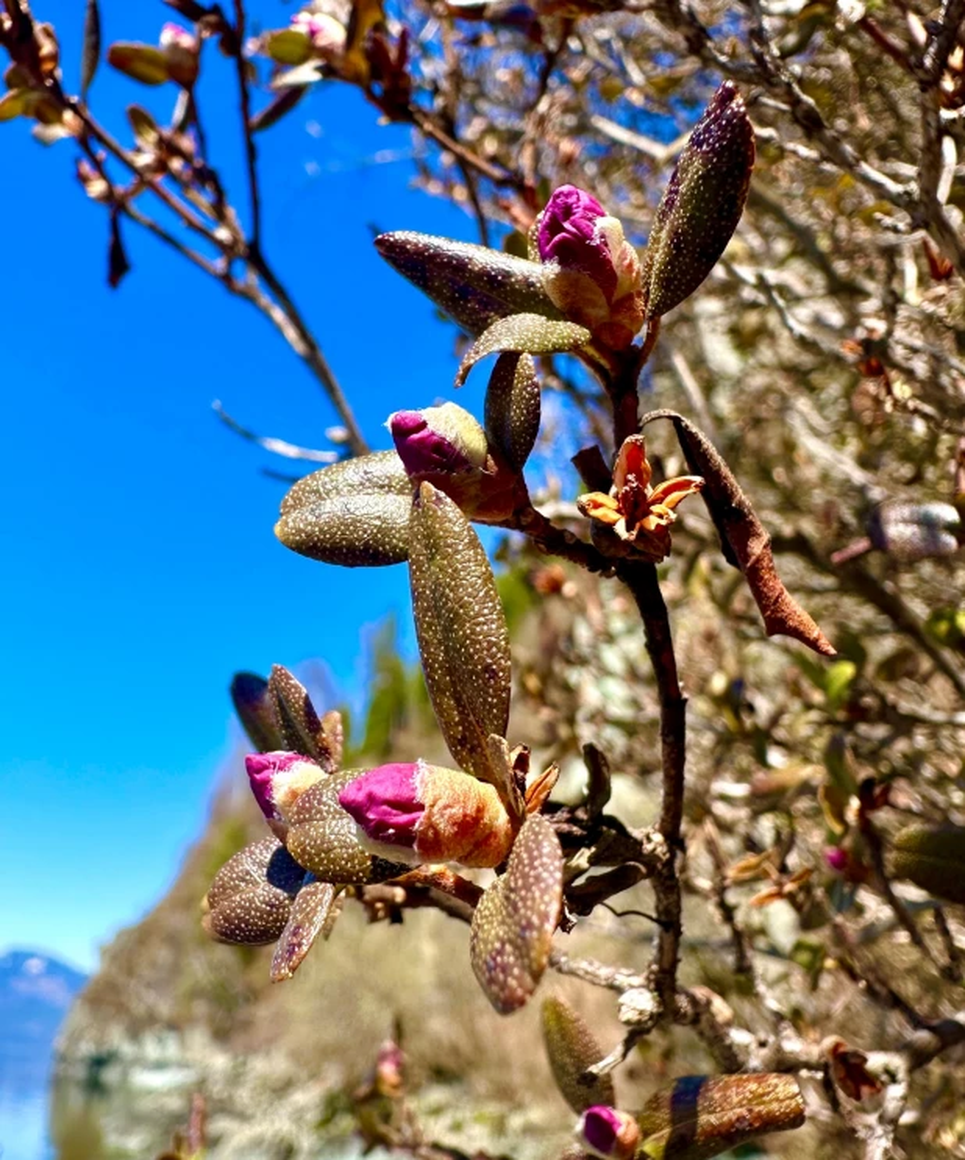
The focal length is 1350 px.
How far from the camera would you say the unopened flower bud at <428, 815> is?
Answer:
9.8 cm
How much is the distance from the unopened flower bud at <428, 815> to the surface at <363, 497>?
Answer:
3.0 cm
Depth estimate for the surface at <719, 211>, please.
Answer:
10.7 cm
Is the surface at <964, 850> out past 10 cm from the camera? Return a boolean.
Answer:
True
